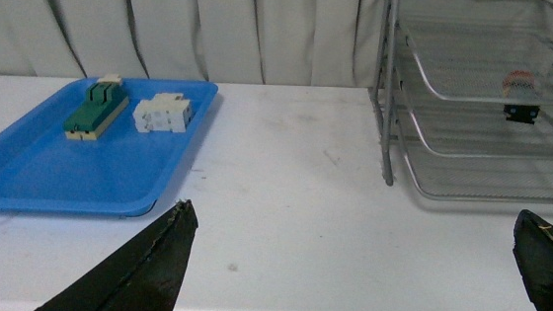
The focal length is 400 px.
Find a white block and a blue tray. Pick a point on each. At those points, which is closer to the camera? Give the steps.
White block: pixel (162, 115), depth ≈ 60.5 cm
Blue tray: pixel (56, 167), depth ≈ 53.2 cm
Compare the depths: 53.2 < 60.5
Closer: blue tray
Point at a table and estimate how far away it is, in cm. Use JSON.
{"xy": [294, 178], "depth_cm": 52.2}
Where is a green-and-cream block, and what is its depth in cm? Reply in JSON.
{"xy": [97, 111], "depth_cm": 61.2}
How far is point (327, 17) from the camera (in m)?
0.65
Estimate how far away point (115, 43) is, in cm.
69.9
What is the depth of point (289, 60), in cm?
71.5
